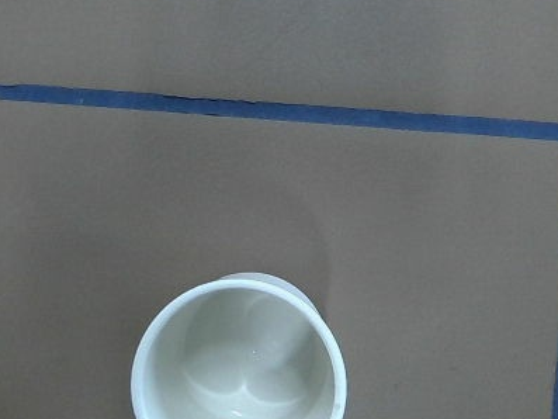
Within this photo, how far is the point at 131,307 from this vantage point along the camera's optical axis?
0.375 metres

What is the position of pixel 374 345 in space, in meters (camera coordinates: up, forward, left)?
(-0.078, 0.371, -0.055)

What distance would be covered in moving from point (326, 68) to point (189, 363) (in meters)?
0.187

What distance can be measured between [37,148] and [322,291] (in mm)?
185

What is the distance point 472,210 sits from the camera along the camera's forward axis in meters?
0.370

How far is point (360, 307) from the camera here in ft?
1.218

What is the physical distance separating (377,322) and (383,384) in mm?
36

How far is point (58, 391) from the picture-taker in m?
0.376

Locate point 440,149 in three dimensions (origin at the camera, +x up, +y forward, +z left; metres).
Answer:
(0.034, 0.370, -0.091)

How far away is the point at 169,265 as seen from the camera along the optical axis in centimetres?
37.4

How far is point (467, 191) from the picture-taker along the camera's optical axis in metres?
0.370

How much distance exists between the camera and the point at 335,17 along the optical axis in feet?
1.222

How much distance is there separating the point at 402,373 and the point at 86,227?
0.201m

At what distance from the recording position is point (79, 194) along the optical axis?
0.376 meters

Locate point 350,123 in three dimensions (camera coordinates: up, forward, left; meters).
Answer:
(0.049, 0.372, -0.041)

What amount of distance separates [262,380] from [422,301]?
10.2 cm

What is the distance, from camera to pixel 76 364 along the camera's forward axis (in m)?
0.376

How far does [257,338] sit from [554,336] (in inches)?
6.59
